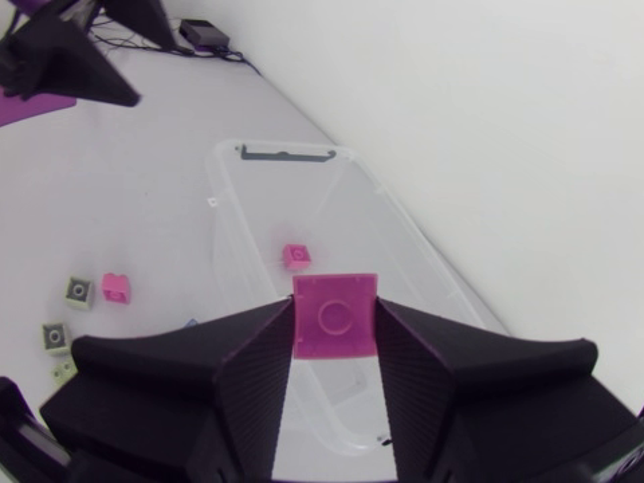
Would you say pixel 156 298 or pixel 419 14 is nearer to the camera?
pixel 156 298

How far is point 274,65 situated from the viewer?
796 millimetres

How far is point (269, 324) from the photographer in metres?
0.074

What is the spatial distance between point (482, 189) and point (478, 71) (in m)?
0.230

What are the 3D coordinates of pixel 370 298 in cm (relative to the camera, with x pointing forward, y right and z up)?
(10.7, 1.7, -2.0)

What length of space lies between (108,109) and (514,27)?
2.642 ft

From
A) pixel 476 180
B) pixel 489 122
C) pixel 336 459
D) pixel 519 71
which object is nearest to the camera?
pixel 336 459

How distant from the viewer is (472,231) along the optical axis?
565 mm

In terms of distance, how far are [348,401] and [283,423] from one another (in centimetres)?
8.7

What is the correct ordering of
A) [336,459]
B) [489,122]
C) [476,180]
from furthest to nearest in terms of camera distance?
[476,180], [489,122], [336,459]

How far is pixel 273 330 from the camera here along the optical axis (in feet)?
0.253

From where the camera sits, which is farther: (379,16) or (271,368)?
(379,16)

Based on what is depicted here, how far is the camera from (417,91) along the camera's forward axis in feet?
1.795

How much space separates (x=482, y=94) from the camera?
46.0 cm

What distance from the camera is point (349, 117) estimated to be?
0.683 m

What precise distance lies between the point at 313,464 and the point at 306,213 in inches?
12.43

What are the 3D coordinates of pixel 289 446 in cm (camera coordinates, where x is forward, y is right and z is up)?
(27.9, -3.9, -22.4)

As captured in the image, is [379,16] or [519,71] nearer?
[519,71]

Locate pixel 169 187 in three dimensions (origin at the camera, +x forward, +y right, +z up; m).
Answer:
(0.433, -0.241, 0.082)

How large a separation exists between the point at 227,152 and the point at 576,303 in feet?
2.125

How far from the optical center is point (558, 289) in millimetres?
461

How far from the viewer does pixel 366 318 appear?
0.106 meters

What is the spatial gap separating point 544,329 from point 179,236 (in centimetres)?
69.8
